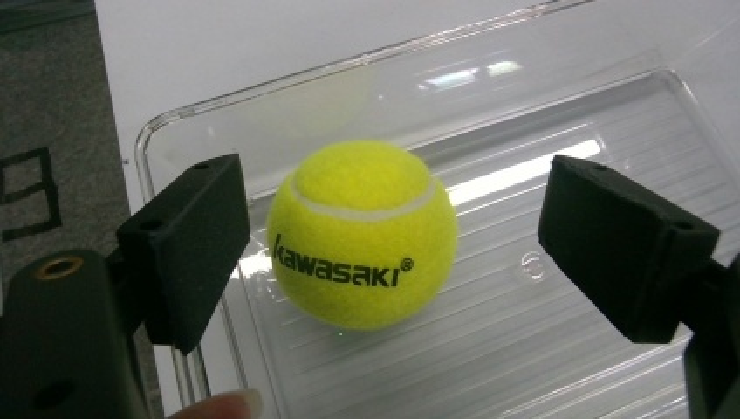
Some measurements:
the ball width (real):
63 mm
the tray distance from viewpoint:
200 mm
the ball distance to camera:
112 mm
